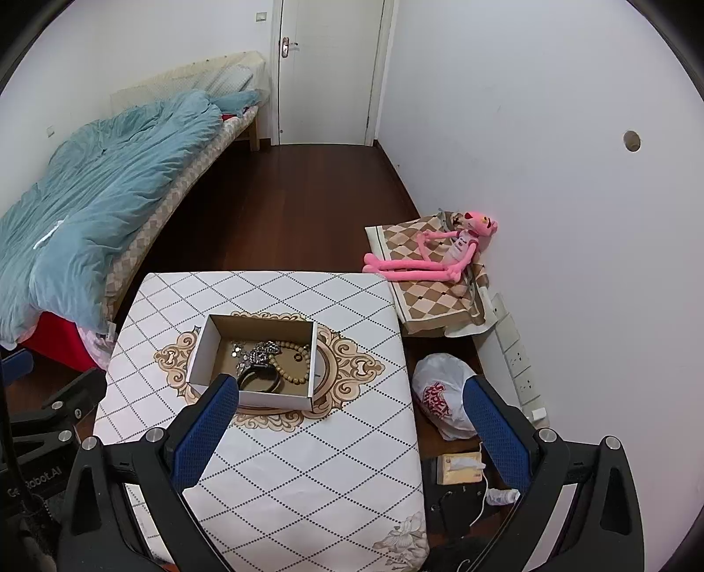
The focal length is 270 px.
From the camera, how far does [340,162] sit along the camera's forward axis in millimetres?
1967

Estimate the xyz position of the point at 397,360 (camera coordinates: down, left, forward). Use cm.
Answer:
(10.4, -8.1, 45.2)

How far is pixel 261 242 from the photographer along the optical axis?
1285 millimetres

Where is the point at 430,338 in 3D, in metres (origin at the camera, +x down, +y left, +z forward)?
(0.145, -0.301, 0.977)

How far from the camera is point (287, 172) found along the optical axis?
1.78 meters

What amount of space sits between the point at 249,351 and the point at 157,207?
65.3 centimetres

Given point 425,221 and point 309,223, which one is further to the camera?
point 309,223

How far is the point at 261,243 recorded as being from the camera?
1276mm

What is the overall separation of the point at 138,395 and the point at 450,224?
1.07m

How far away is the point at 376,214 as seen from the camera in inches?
60.05

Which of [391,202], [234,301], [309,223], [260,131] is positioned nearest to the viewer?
[234,301]

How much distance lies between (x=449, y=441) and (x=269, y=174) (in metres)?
1.93

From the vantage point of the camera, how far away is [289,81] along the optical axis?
1.66 m

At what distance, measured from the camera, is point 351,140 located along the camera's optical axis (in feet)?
7.20

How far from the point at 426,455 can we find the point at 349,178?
68.10 inches

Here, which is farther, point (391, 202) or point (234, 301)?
point (391, 202)

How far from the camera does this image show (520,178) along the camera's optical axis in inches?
23.81
